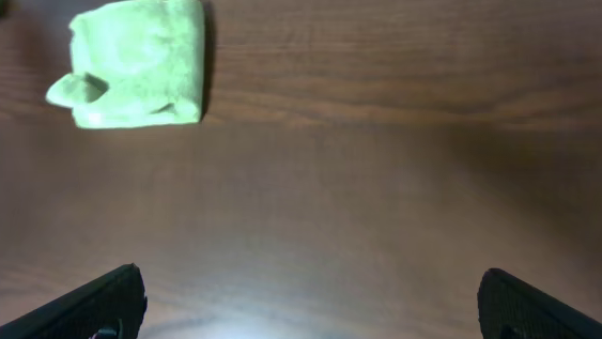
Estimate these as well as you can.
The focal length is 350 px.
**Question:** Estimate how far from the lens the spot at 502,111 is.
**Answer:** Roughly 11.4 inches

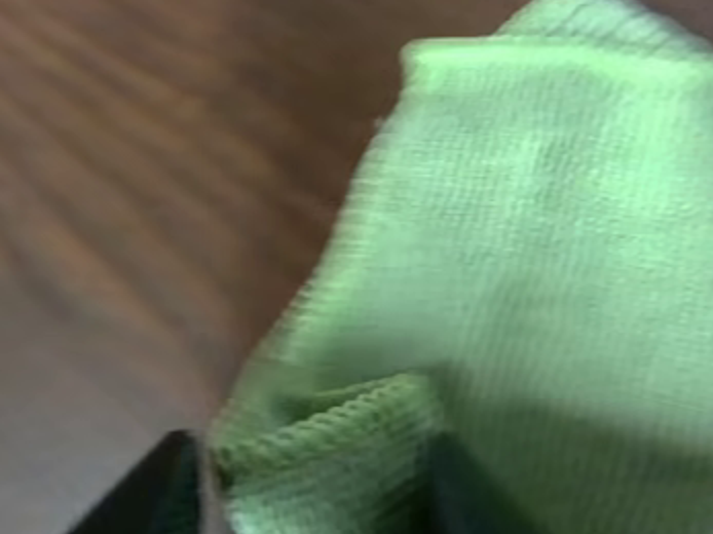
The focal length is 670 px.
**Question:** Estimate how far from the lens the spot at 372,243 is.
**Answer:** Roughly 4.7 inches

